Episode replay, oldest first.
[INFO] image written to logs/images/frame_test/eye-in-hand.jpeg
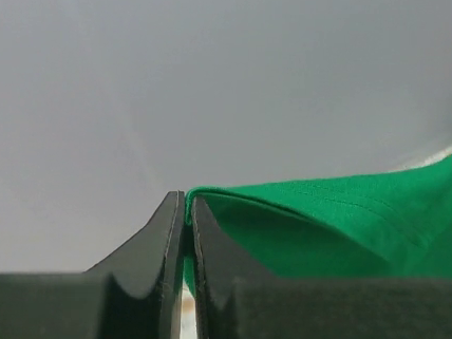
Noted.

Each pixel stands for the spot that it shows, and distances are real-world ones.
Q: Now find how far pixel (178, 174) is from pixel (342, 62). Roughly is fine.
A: 315 mm
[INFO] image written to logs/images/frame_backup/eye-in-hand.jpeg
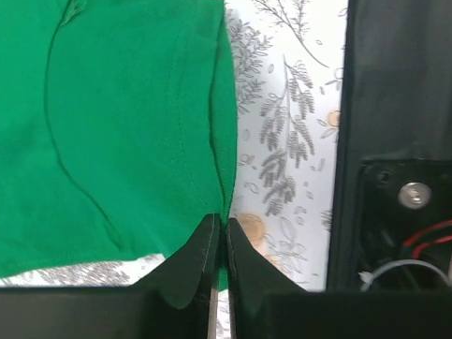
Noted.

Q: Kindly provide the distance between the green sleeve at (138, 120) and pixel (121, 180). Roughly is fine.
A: 44 mm
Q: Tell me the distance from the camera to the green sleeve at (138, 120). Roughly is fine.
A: 242 mm
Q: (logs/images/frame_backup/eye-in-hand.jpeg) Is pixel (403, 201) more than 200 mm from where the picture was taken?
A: yes
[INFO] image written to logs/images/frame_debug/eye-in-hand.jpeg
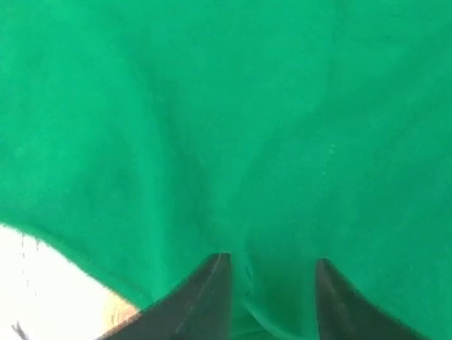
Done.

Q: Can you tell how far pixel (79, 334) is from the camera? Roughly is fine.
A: 264 mm
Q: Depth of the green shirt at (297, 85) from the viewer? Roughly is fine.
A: 206 mm
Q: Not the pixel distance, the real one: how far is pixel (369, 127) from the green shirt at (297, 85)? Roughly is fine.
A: 34 mm
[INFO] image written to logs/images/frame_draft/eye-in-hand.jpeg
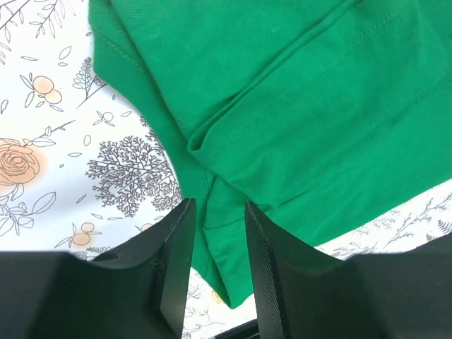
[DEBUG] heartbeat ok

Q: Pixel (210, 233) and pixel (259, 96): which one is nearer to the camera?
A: pixel (259, 96)
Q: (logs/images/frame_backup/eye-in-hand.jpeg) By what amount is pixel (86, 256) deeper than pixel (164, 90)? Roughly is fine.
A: 50 mm
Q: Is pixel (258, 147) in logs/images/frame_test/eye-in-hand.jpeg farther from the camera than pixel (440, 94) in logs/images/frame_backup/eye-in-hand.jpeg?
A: yes
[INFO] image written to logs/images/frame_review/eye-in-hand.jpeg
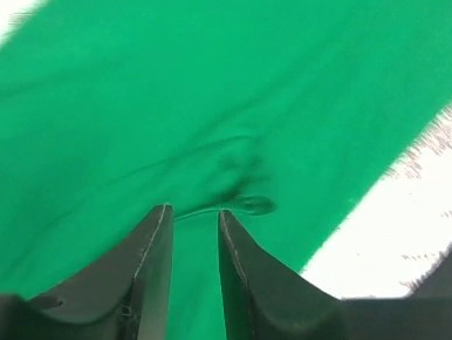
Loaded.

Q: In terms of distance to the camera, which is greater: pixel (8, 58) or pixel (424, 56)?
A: pixel (424, 56)
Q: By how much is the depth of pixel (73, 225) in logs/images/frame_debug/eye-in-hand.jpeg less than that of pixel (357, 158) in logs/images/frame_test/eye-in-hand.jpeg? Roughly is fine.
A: 550 mm
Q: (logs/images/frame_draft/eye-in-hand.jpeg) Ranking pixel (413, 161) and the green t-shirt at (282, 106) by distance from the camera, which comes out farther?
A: pixel (413, 161)
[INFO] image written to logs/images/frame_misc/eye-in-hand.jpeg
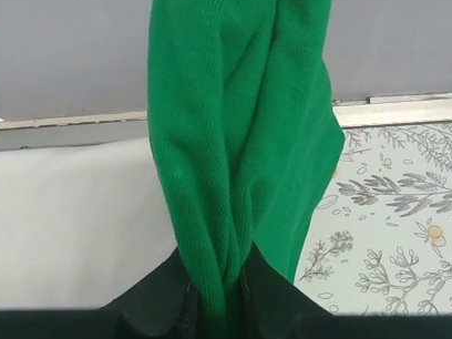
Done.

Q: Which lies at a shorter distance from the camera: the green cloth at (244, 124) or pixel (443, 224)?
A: the green cloth at (244, 124)
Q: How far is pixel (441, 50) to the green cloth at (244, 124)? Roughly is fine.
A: 279 mm
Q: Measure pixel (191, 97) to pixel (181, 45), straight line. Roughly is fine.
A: 12 mm
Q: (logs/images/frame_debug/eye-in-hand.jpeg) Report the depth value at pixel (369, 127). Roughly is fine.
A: 201 mm
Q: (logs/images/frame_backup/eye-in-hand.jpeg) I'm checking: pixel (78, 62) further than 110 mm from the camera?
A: yes
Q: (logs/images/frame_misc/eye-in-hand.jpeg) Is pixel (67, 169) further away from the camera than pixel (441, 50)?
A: yes
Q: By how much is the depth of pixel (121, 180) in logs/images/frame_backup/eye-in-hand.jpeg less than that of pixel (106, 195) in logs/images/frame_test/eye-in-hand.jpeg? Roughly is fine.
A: 358 mm
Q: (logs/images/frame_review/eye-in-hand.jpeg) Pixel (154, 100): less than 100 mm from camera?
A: no
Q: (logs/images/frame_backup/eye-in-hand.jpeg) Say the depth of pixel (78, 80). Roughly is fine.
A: 247 mm
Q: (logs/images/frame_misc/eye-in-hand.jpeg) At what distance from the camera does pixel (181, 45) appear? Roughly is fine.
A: 96 mm
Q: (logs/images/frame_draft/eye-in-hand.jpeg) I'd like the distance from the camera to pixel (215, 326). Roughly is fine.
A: 278 mm
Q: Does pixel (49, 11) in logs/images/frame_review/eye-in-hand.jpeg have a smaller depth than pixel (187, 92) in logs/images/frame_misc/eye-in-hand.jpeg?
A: no
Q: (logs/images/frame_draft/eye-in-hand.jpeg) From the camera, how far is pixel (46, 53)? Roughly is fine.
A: 146 mm
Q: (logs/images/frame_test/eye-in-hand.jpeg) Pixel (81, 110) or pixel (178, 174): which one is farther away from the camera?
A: pixel (178, 174)
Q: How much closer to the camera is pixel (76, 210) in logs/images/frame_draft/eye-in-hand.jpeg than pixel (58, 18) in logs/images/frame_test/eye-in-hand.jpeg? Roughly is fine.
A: 273 mm
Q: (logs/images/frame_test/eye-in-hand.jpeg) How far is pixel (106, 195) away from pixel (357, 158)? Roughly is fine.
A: 464 mm
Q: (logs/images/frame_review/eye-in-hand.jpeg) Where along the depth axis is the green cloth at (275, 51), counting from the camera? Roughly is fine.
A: 258 mm
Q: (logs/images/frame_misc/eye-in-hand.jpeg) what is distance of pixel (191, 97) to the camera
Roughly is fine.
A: 95 mm
